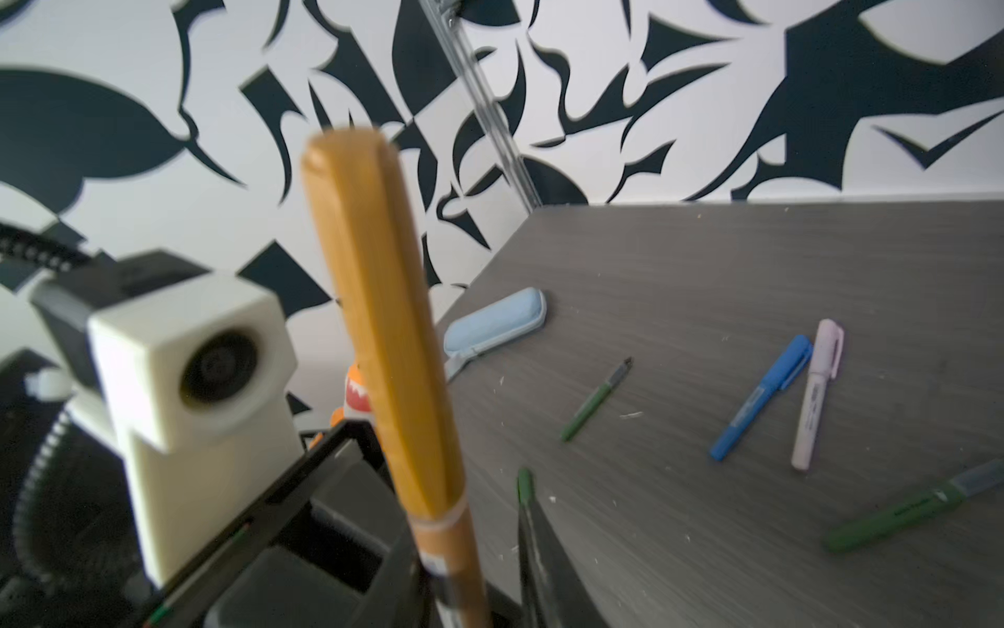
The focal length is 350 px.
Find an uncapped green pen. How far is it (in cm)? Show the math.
Location: (595, 402)
Edge pixels: (561, 440), (632, 358)
Size in pixels = sqrt((632 - 561)^2 + (440 - 358)^2) = 108 px
Actual size: about 12.4 cm
Depth = focal length * actual size / size in pixels = 350 * 12.4 / 108 = 40.2 cm
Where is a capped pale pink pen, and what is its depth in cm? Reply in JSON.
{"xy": [817, 392], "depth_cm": 29.4}
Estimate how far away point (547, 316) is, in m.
0.559
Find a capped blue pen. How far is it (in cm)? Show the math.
Location: (760, 396)
Edge pixels: (715, 460), (809, 339)
Size in pixels = sqrt((809 - 715)^2 + (460 - 339)^2) = 153 px
Actual size: about 13.9 cm
Depth = focal length * actual size / size in pixels = 350 * 13.9 / 153 = 31.8 cm
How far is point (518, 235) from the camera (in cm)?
77.6
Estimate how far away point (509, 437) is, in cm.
44.6
